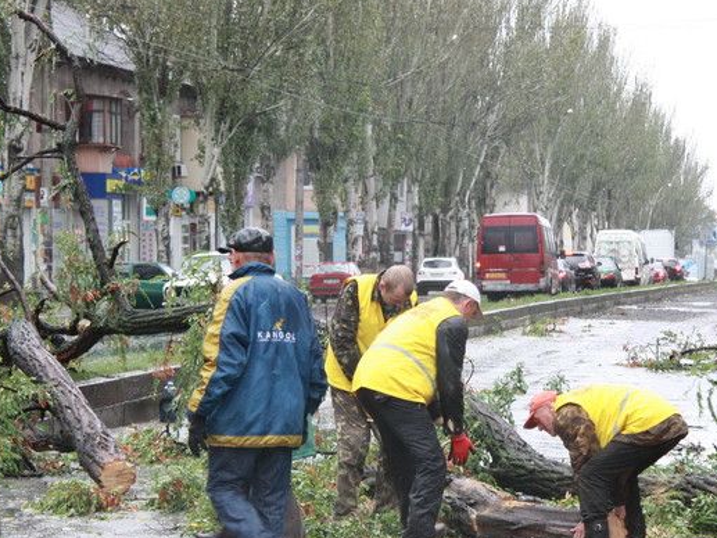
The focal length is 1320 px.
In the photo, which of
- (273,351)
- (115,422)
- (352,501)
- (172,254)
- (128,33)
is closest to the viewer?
(273,351)

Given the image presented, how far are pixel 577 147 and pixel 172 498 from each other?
195 ft

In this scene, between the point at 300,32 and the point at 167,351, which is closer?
the point at 167,351

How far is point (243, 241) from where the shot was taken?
587 centimetres

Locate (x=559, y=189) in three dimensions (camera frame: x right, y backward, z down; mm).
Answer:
(10627, -70123, -4217)

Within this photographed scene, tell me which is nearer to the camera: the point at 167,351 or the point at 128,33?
the point at 167,351

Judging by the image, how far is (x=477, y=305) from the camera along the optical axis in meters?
6.79

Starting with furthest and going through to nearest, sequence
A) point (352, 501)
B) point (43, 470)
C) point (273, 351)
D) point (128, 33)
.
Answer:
point (128, 33) → point (43, 470) → point (352, 501) → point (273, 351)

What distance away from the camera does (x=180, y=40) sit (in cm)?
3174

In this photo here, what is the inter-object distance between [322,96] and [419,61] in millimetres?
5191

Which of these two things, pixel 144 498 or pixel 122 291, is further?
pixel 122 291

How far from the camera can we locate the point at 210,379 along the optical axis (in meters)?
5.55

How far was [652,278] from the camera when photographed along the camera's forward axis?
67999 millimetres

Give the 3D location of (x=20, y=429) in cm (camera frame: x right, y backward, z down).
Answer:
(-249, -964, 118)

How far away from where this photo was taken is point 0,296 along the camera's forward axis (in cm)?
1141

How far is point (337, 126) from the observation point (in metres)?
41.0

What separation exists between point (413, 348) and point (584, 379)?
11.5 meters

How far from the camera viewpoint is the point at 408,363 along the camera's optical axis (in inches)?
257

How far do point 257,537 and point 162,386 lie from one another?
7.68 meters

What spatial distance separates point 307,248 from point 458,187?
1118 cm

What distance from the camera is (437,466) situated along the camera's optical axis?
21.2 ft

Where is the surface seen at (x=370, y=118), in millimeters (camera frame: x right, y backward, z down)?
(398, -42356, -4827)

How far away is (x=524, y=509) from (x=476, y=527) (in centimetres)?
28
